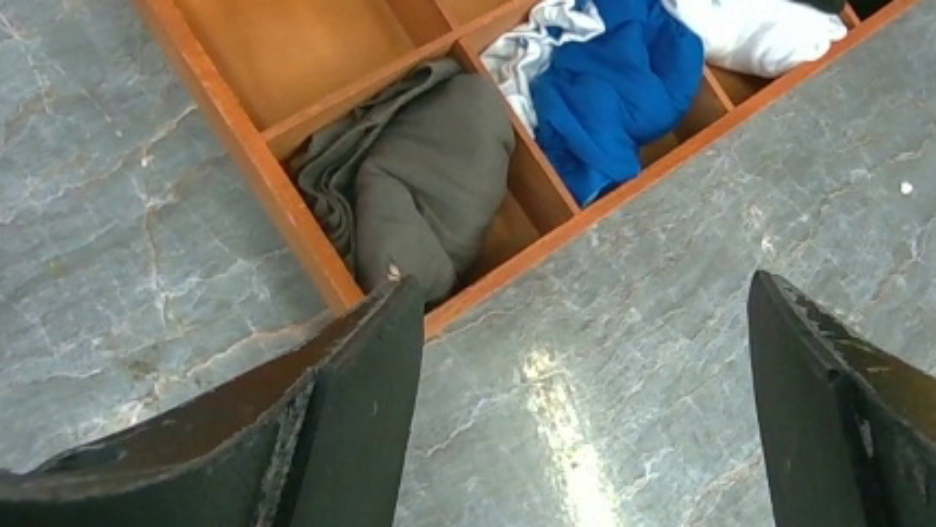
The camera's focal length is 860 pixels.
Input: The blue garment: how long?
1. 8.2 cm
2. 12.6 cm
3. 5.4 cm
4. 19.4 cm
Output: 1
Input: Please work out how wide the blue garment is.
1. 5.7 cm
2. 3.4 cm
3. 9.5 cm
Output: 1
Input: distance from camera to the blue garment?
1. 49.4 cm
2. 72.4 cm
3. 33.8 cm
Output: 3
